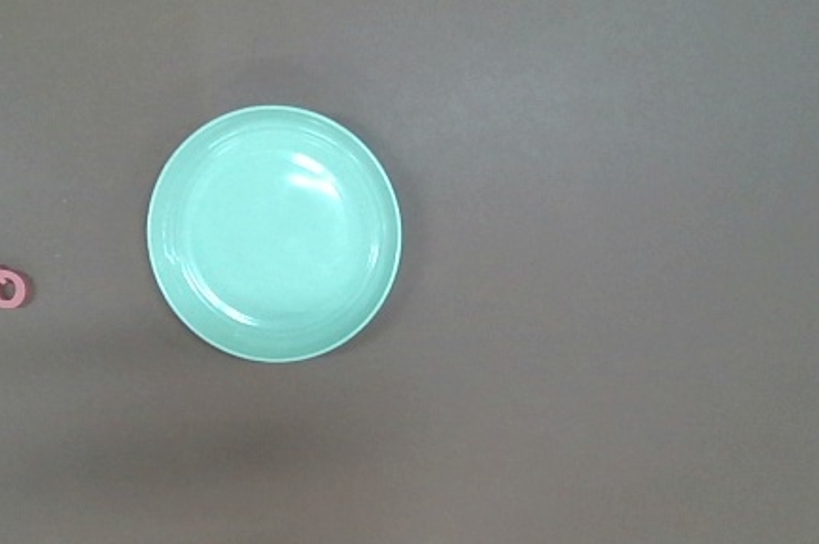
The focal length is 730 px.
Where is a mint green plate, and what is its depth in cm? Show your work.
Position in the image: (273, 231)
Edges: (273, 106), (273, 361)
Apparent span = 361 − 106 = 255 px
True span ≈ 19.9 cm
Distance from the camera = focal length × true span ÷ apparent span = 730 × 19.9 ÷ 255 = 57.0 cm
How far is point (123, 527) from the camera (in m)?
0.65
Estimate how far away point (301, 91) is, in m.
0.57
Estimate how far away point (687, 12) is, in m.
0.55
